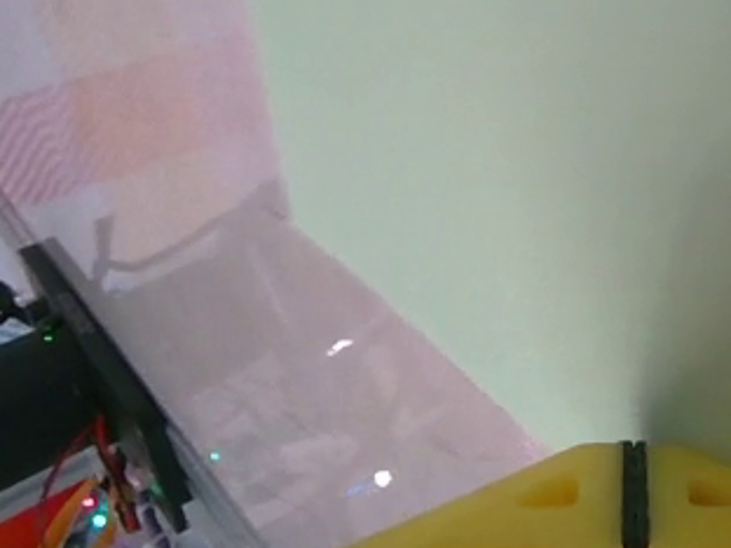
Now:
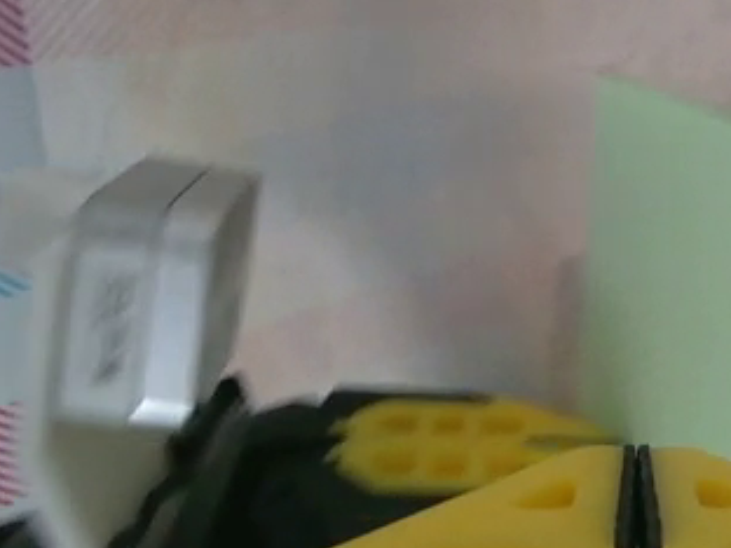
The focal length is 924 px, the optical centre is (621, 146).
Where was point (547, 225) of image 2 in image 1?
out of view
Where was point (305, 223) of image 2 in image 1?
out of view
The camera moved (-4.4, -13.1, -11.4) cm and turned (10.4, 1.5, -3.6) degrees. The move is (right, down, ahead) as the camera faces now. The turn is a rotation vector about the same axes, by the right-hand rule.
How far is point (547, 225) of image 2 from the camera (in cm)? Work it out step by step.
Match in image 1: out of view, so can't triangulate
Estimated depth ≈ 22.2 cm
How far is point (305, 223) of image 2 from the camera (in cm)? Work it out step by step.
Match in image 1: out of view, so can't triangulate
Estimated depth ≈ 32.8 cm
